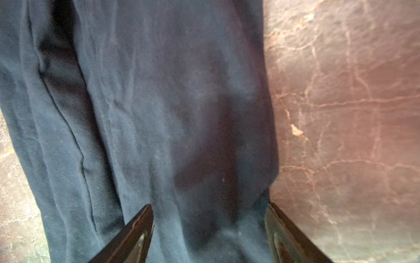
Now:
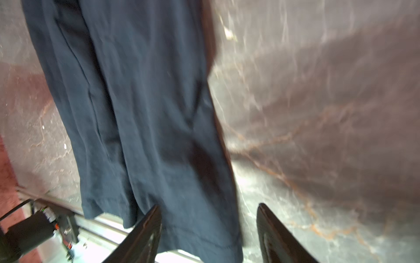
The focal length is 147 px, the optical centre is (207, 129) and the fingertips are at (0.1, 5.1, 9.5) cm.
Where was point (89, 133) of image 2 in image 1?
[75, 212]
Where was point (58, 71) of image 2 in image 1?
[32, 127]
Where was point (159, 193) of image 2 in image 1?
out of view
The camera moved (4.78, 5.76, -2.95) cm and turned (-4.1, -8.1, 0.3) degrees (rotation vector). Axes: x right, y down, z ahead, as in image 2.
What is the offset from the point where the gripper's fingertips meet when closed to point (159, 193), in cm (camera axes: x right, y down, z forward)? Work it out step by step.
In image 1: out of view, so can't triangulate
Estimated depth ~ 16.3 cm
Right of the camera ~ -5.3 cm
Down from the camera ~ 6.6 cm
From the fingertips = (right, down, depth) - fingertips = (-5.3, 6.6, 16.3) - (0.1, 5.1, 9.5) = (-5.4, 1.5, 6.8) cm
Between the fingers? no
